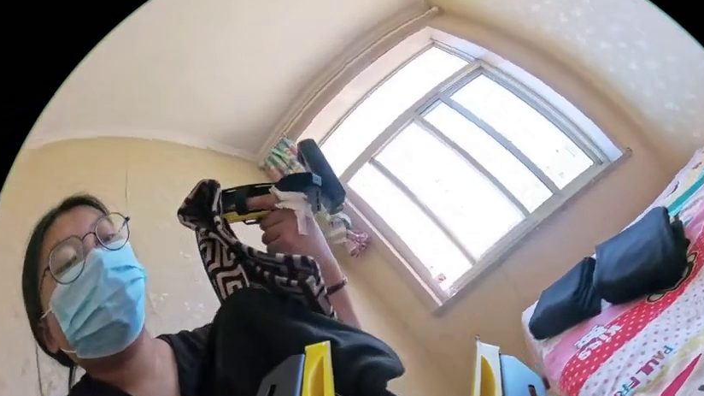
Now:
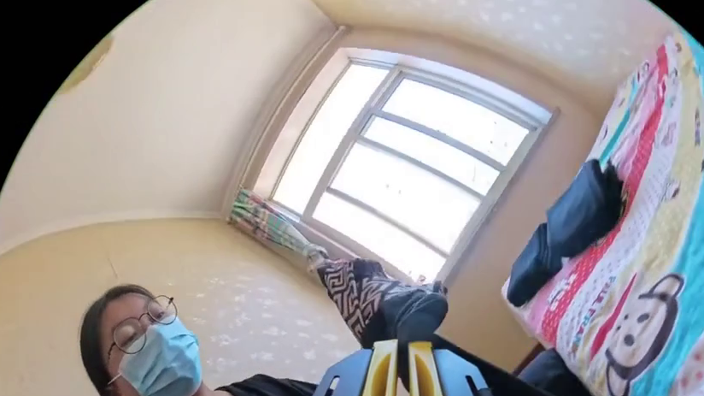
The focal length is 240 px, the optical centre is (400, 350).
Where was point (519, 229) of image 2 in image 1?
[556, 257]
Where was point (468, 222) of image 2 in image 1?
[506, 235]
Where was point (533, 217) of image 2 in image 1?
[578, 249]
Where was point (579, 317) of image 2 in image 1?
[616, 383]
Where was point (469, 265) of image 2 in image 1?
[494, 279]
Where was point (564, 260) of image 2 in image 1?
[604, 304]
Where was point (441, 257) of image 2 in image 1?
[468, 261]
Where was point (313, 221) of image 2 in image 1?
[347, 189]
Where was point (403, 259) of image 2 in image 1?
[428, 252]
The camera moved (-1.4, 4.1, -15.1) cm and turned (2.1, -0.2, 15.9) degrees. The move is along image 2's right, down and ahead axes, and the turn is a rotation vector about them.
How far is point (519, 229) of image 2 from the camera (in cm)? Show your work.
In image 1: (556, 257)
Lens distortion: too large to triangulate
Depth: about 187.5 cm
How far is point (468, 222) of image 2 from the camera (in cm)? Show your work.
In image 1: (506, 235)
Lens distortion: too large to triangulate
Depth: about 215.4 cm
